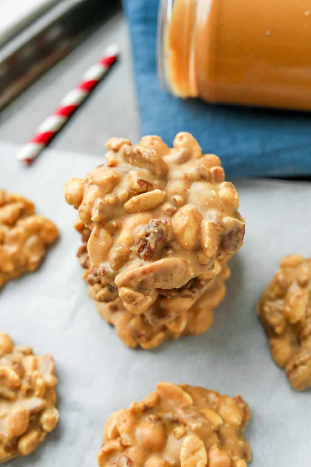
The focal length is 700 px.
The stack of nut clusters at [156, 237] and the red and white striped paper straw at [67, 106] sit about 12.7 centimetres from each other.
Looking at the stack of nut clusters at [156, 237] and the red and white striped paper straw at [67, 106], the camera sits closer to the stack of nut clusters.
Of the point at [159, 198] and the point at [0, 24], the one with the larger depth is the point at [0, 24].
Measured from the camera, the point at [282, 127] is 27.5 centimetres away.
